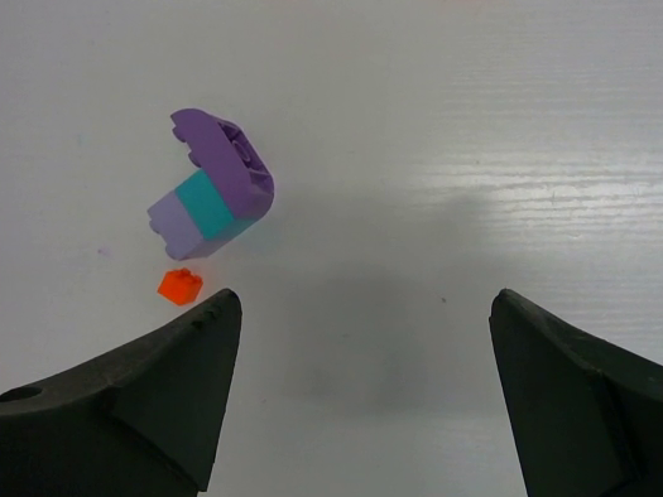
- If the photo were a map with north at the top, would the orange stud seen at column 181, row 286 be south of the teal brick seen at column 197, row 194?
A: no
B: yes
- B: yes
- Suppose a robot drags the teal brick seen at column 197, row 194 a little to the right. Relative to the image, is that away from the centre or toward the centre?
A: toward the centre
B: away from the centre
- A: toward the centre
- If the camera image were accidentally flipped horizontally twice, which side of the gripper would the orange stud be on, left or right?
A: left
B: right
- A: left
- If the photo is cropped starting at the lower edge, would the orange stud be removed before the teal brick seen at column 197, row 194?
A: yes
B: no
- A: yes
